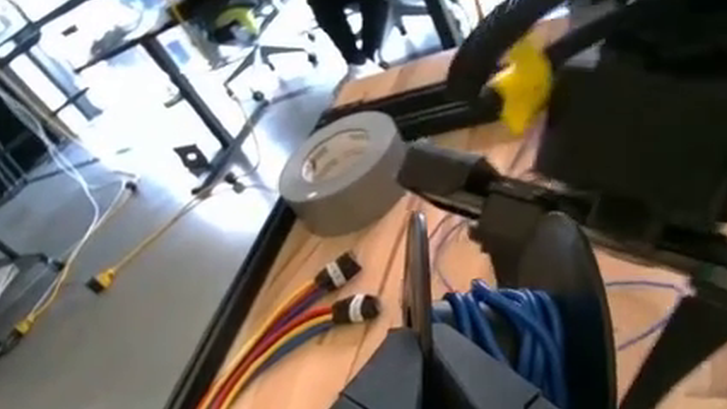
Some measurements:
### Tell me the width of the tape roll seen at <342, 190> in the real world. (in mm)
126 mm

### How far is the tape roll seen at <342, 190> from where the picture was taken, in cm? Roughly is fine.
52 cm

